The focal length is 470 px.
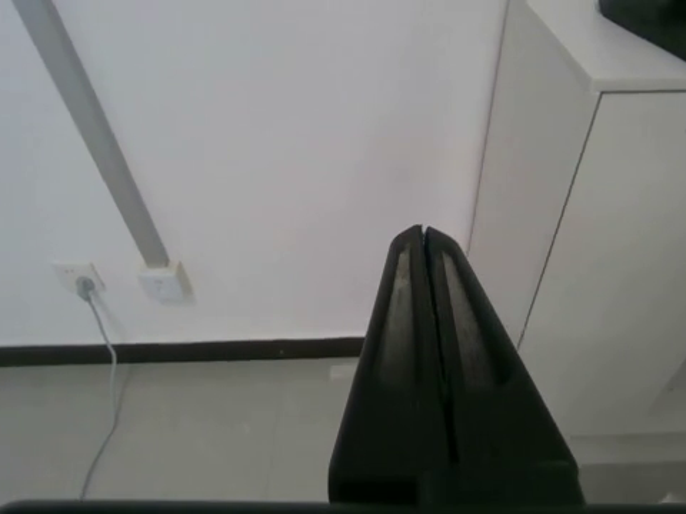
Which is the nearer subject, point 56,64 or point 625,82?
point 625,82

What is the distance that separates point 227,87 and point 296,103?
0.275 ft

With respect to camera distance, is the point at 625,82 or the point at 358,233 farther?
the point at 358,233

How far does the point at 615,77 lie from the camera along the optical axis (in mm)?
304

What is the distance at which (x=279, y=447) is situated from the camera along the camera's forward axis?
82.8 centimetres

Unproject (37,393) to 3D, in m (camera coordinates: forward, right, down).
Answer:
(0.924, -0.575, 0.259)

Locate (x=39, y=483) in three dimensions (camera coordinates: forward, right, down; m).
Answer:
(0.818, -0.508, 0.382)

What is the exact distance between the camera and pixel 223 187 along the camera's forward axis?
0.679 m

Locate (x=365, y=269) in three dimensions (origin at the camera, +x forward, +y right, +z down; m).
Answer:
(0.779, 0.037, 0.020)

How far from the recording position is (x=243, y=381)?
90.9 centimetres

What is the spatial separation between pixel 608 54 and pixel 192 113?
18.82 inches

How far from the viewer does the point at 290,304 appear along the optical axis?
2.758 ft

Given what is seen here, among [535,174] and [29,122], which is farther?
[29,122]

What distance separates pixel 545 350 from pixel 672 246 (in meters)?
0.181

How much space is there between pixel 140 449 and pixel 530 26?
2.874 ft

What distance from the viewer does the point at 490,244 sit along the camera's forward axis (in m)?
0.601

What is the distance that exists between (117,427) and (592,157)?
0.885 metres

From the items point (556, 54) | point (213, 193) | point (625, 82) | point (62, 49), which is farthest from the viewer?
point (213, 193)

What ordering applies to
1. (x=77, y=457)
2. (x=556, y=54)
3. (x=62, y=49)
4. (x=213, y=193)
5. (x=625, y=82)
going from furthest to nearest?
(x=77, y=457) > (x=213, y=193) > (x=62, y=49) > (x=556, y=54) > (x=625, y=82)

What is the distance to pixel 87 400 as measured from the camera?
2.974 ft

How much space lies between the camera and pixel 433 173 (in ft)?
2.141

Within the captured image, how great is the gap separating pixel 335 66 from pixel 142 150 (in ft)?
0.931

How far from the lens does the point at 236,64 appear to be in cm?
56.7
